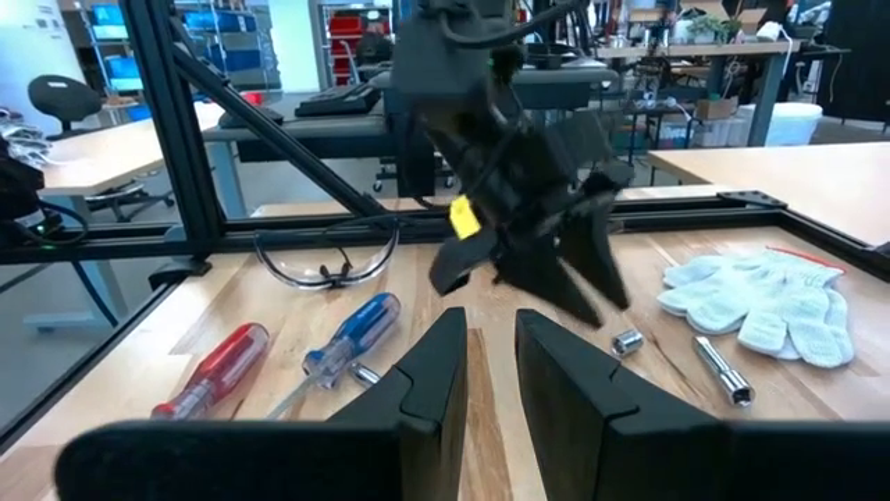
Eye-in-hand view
Prompt: In gripper-forward terms, how far away is the screwdriver located at (220, 370) from the tips?
(A) 353 millimetres (B) 171 millimetres (C) 82 millimetres
Response: (B)

Prompt: From the fingertips, how far forward (along the gripper axis) is the silver socket located at (733, 383)?
(A) 87 millimetres (B) 159 millimetres (C) 48 millimetres
Response: (B)

Prompt: I need to line up with the screwdriver located at (220, 370). How far sideways?
(A) 174 millimetres to the right (B) 174 millimetres to the left
Response: (B)

